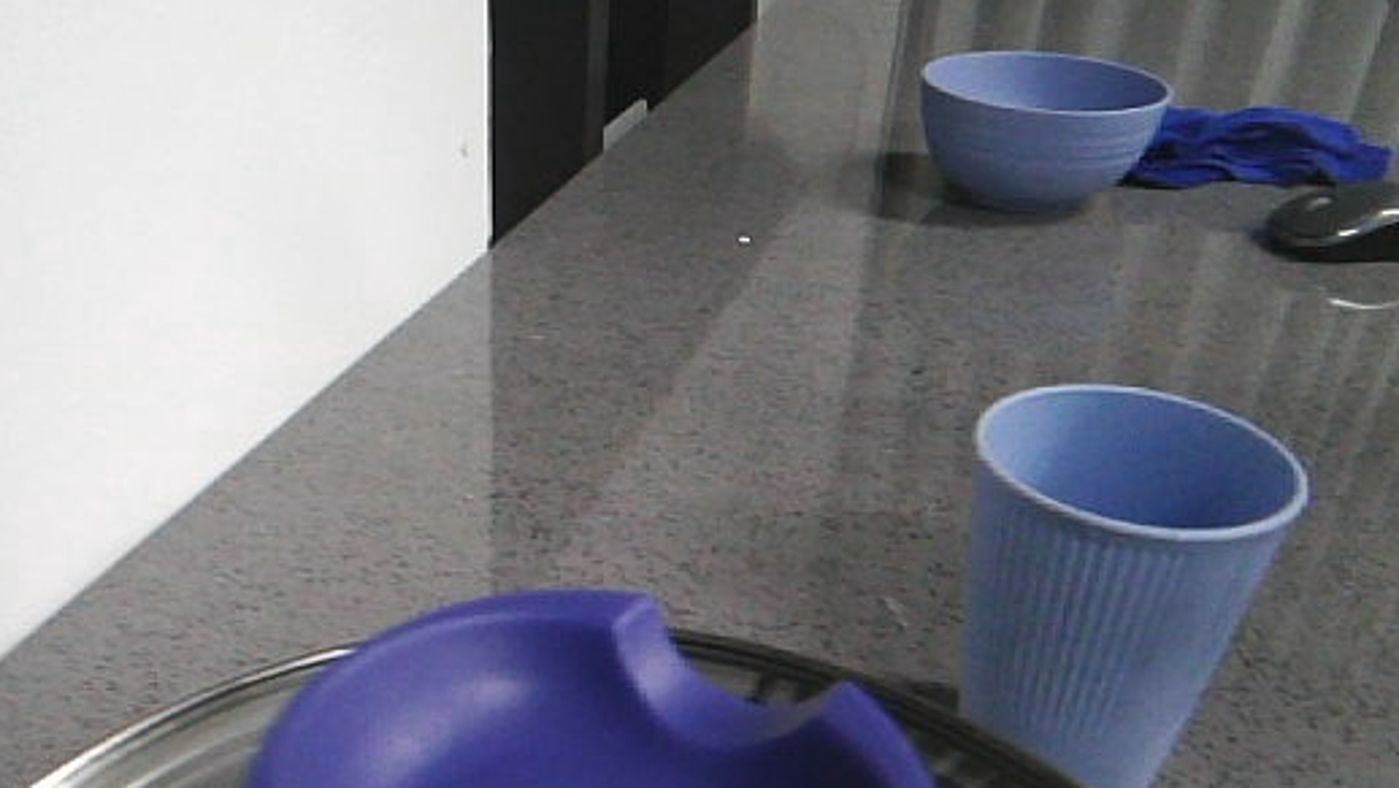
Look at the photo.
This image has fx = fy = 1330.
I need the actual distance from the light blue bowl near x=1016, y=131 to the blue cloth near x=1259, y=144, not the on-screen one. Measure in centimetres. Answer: 22.9 cm
